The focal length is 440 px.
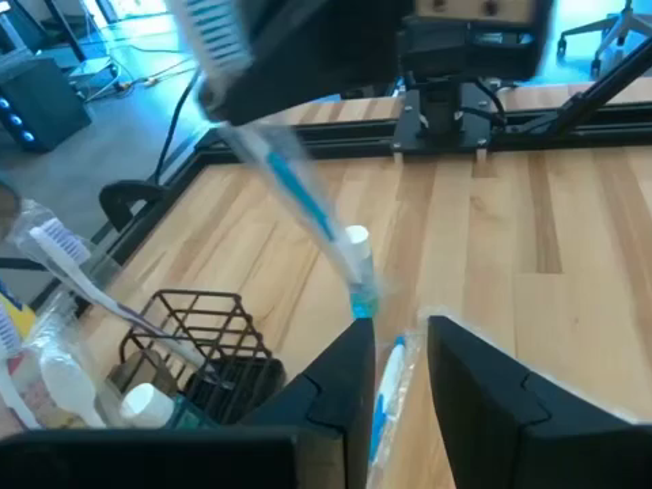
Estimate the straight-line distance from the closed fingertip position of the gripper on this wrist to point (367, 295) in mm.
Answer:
277

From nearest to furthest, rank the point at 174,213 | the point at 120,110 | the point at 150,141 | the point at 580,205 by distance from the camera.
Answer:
the point at 580,205, the point at 174,213, the point at 150,141, the point at 120,110

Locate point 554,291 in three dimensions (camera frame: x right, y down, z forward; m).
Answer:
(0.201, 0.041, 0.368)

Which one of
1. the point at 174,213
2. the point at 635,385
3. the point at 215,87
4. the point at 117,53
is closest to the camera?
the point at 215,87

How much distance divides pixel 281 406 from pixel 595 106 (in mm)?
548

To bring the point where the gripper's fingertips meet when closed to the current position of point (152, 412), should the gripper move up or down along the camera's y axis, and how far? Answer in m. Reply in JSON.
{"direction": "down", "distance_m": 0.077}

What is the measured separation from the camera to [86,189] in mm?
2562

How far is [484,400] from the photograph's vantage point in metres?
0.07

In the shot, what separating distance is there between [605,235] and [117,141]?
10.318 ft

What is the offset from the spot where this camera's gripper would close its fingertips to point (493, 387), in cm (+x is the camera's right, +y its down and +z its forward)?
(0.6, 0.2, -4.2)

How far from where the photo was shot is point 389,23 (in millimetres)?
167

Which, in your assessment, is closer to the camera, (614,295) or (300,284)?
(614,295)

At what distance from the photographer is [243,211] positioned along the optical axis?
57.8 cm

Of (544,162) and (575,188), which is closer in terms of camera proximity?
(575,188)

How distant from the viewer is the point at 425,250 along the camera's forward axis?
445 mm

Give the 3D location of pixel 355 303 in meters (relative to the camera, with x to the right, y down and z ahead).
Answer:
(0.027, 0.052, 0.387)

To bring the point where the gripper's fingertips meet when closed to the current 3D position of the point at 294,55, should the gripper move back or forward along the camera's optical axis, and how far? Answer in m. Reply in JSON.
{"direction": "forward", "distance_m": 0.050}

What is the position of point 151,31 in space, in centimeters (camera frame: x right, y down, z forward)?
(-169.4, -207.9, 446.0)

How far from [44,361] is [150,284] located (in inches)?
13.64

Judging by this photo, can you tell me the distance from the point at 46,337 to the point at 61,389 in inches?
0.89

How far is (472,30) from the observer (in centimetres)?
17.5

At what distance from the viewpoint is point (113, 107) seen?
3.52 metres

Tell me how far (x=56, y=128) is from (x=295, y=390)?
3.72m

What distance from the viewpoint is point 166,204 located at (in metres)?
0.62

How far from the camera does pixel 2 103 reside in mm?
2959

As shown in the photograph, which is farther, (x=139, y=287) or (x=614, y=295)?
(x=139, y=287)

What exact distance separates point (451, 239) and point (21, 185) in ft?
10.17
